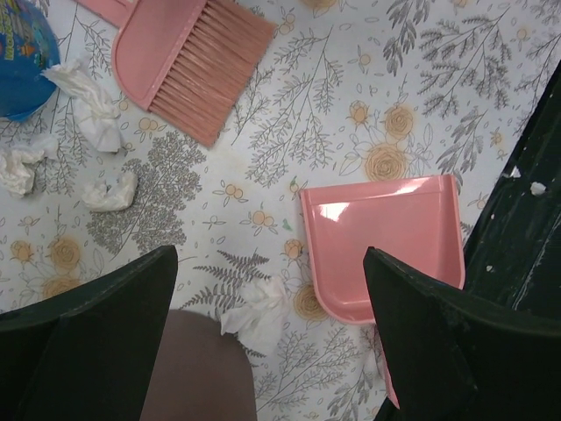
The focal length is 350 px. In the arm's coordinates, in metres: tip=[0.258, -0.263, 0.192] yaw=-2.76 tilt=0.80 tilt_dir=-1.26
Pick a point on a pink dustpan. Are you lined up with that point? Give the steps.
Pink dustpan: pixel (408, 218)
Where the gripper would land if it went straight down: (259, 217)
Offset right in the picture ≈ 0.142 m
Offset up in the picture ≈ 0.000 m
Picture right, in the arm's axes = (cos(yaw), sin(yaw)) = (cos(-2.76), sin(-2.76)) = (-0.928, -0.372)
Picture up, in the arm's axes = (-sin(yaw), cos(yaw)) = (0.372, -0.928)
Move = offset right × picture right + offset up × picture up = 0.142 × (-0.928, -0.372) + 0.000 × (0.372, -0.928) = (-0.132, -0.053) m
Goal = tip + move = (0.258, -0.263) + (-0.132, -0.053) = (0.126, -0.316) m
Length of the move = √((-0.132)² + (-0.053)²) = 0.142 m
Lined up (within 0.02 m)? 0.142 ≥ 0.02, so no
